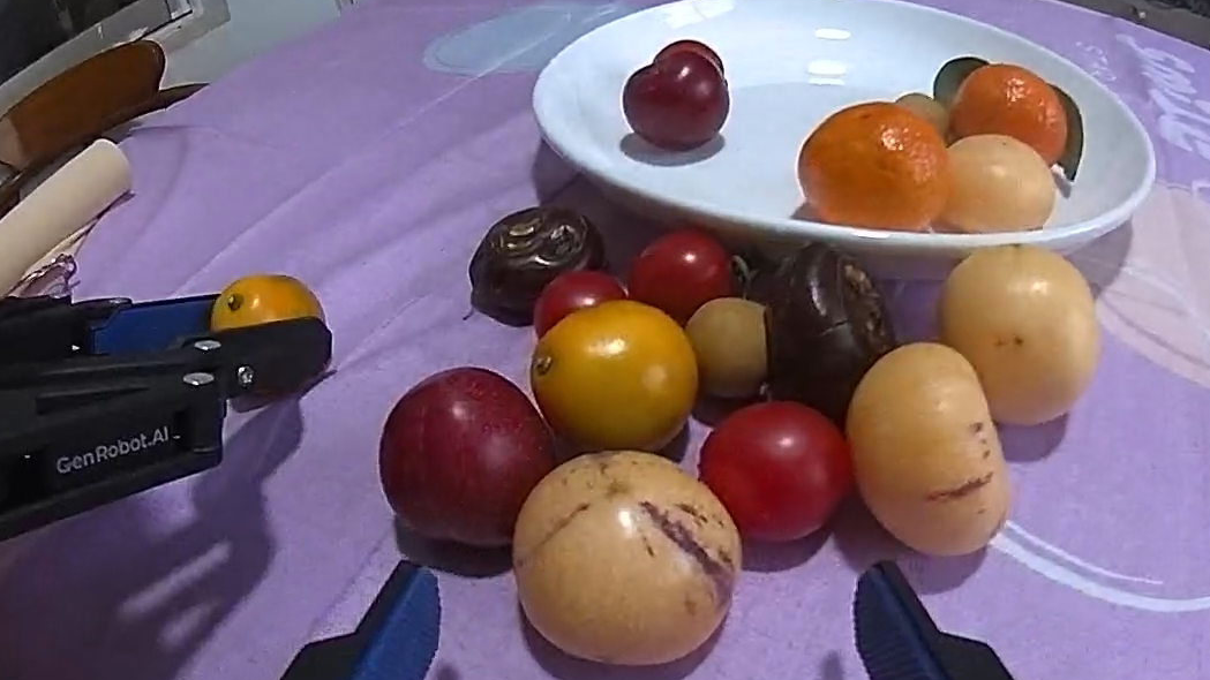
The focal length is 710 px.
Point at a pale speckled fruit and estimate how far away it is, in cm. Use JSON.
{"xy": [626, 548], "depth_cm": 12.3}
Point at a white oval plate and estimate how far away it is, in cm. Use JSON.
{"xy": [799, 53], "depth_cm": 33.8}
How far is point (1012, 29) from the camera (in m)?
0.425
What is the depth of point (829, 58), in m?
0.336
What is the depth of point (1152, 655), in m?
0.125
